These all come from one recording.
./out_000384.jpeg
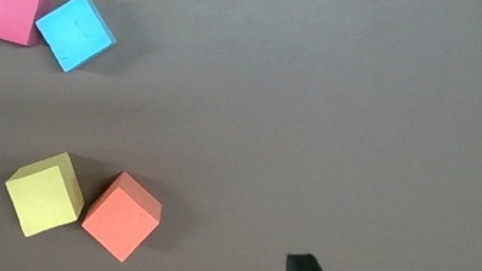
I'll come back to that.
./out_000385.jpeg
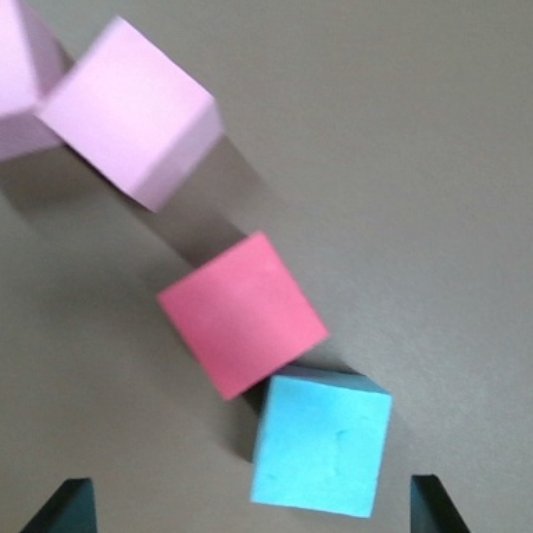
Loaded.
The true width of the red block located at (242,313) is 5.9 cm.
